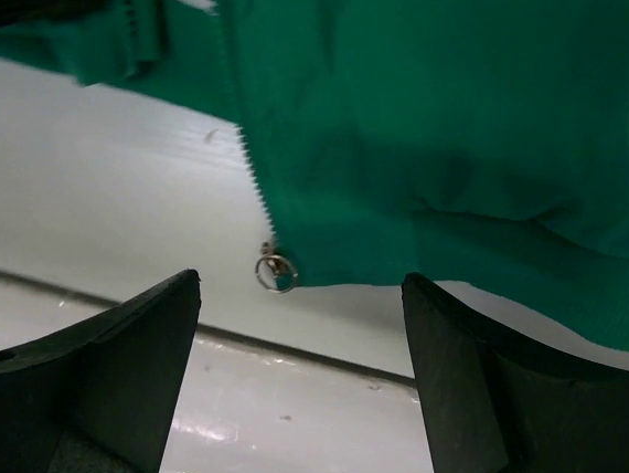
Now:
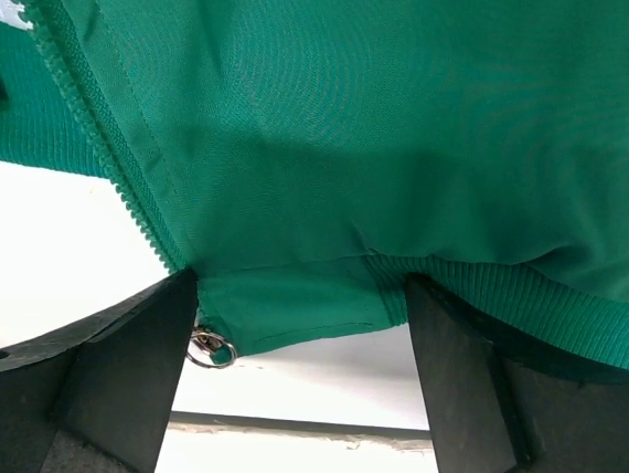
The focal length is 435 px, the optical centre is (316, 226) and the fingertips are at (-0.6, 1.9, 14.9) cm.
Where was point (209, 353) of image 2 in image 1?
[275, 276]
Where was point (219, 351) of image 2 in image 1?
[283, 278]
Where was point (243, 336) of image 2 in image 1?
[306, 267]
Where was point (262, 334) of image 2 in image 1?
[321, 268]
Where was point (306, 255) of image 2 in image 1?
[368, 210]
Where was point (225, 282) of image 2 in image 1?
[303, 221]
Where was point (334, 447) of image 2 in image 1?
[359, 386]
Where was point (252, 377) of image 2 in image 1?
[301, 309]
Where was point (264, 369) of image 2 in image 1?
[311, 304]
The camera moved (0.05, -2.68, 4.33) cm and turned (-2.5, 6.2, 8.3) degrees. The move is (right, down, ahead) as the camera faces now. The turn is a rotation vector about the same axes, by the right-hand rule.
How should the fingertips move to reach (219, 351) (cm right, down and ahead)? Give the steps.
In image 1: (283, 278)
Lens distortion: small
Without the rotation = (283, 278) rotated by (2.5, -6.2, -8.3) degrees = (242, 267)
Disparity in y = 267 − 351 = -84 px
Pixels from centre = 267 − 226 = 41 px
Depth = (focal length × move down − pixels from centre × move ahead) ÷ disparity = (435 × (-2.68) − 41 × 4.33) ÷ (-84) = (-1165.8 − 177.53) ÷ (-84) = -1343.33 ÷ (-84) = 16.0 cm
Right of the camera = (x − centre x) × depth ÷ focal length = (219 − 316) × 16.0 ÷ 435 = -3.6 cm
Down from the camera = (y − centre y) × depth ÷ focal length = (351 − 226) × 16.0 ÷ 435 = 4.6 cm
Offset = (right, down, depth) − fingertips = (-3.6, 4.6, 16.0) − (-0.6, 1.9, 14.9) = (-3.0, 2.7, 1.1) cm
Between the fingers? no
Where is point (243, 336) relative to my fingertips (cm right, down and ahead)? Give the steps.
In image 1: (306, 267)
Lens distortion: small
Without the rotation = (306, 267) rotated by (2.5, -6.2, -8.3) degrees = (264, 253)
Disparity in y = 253 − 336 = -83 px
Pixels from centre = 253 − 226 = 27 px
Depth = (focal length × move down − pixels from centre × move ahead) ÷ disparity = (435 × (-2.68) − 27 × 4.33) ÷ (-83) = (-1165.8 − 116.91) ÷ (-83) = -1282.71 ÷ (-83) = 15.5 cm
Right of the camera = (x − centre x) × depth ÷ focal length = (243 − 316) × 15.5 ÷ 435 = -2.6 cm
Down from the camera = (y − centre y) × depth ÷ focal length = (336 − 226) × 15.5 ÷ 435 = 3.9 cm
Offset = (right, down, depth) − fingertips = (-2.6, 3.9, 15.5) − (-0.6, 1.9, 14.9) = (-2.0, 2.0, 0.6) cm
Between the fingers? maybe
